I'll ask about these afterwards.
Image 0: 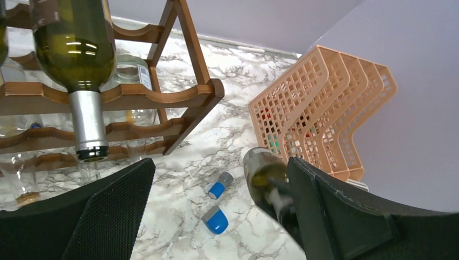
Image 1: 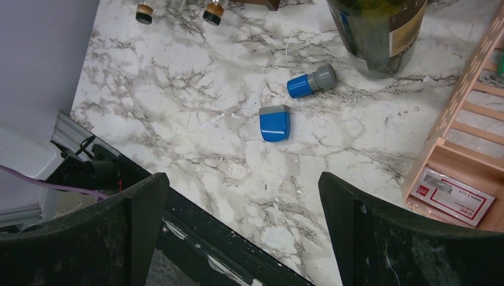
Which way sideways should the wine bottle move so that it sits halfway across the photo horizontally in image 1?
left

